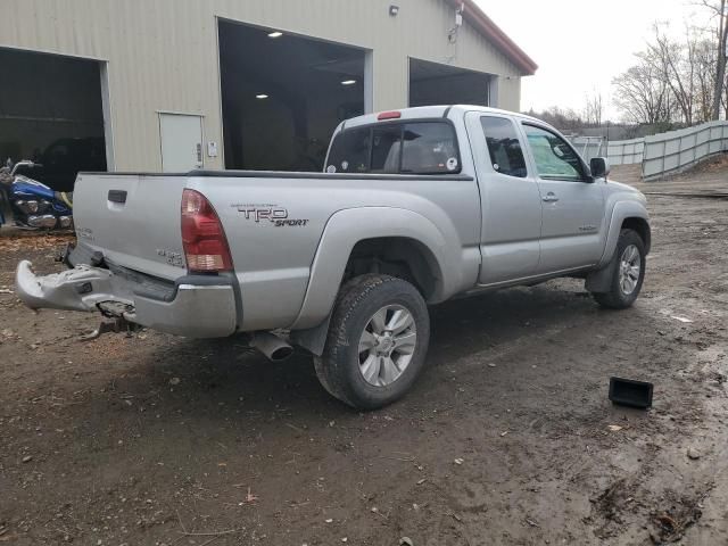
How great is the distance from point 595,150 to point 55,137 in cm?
2322

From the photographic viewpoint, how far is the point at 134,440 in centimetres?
358

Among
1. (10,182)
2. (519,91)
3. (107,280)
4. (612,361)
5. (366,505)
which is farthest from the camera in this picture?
(519,91)

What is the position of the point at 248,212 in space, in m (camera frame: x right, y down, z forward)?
(-0.60, -0.32, 3.21)

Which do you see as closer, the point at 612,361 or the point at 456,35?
the point at 612,361

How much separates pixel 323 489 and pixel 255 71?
1948cm

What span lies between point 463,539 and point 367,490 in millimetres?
560

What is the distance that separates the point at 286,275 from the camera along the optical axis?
11.2 ft

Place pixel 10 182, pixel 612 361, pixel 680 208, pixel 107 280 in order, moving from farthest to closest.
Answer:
pixel 680 208, pixel 10 182, pixel 612 361, pixel 107 280

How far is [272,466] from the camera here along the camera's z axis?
3.30 meters

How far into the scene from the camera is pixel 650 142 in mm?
24641

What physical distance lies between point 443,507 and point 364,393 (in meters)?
1.04

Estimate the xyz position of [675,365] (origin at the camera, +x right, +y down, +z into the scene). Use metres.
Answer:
(2.43, 0.72, 4.81)

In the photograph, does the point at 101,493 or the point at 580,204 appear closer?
the point at 101,493

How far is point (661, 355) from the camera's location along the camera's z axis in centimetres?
506

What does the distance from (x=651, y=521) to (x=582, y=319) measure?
3520 mm

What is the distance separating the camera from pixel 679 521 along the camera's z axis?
2.83 meters

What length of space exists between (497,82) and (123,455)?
17.7 m

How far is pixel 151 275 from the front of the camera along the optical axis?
3562mm

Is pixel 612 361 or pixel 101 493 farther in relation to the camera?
pixel 612 361

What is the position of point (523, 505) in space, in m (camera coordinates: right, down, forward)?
(0.76, 1.11, 2.95)

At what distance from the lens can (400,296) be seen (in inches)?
158

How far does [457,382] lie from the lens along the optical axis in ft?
14.6
